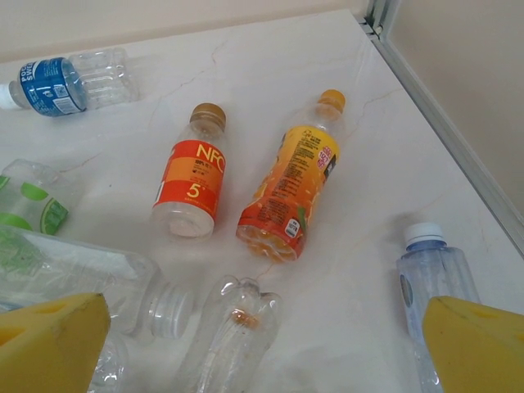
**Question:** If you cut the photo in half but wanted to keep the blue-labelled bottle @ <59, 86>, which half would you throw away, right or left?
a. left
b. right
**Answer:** b

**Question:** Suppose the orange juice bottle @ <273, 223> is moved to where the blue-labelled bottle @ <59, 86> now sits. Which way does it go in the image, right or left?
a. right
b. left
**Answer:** b

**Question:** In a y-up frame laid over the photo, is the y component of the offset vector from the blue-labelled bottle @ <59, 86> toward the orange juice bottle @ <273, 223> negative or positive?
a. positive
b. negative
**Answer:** b

